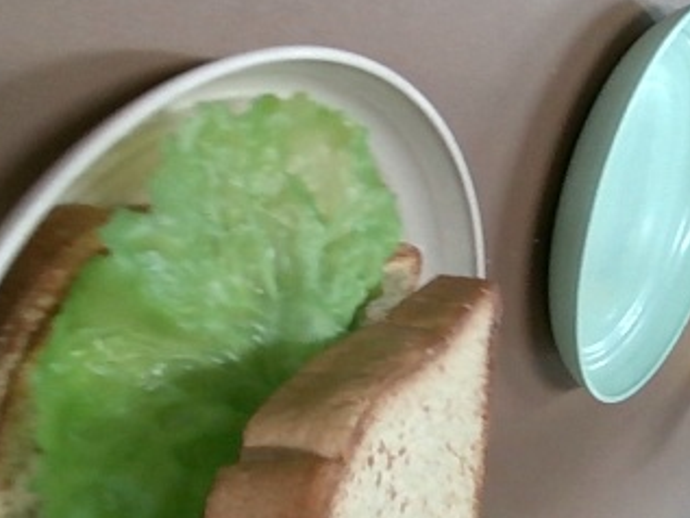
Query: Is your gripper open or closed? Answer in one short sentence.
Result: I can't tell, because my gripper isn't visible in this view.
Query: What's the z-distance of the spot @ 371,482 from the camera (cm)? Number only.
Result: 16.1
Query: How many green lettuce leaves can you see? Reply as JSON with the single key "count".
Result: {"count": 1}
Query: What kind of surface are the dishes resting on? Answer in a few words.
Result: A plain brownish-grey surface
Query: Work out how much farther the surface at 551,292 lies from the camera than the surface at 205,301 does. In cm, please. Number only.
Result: 20.3
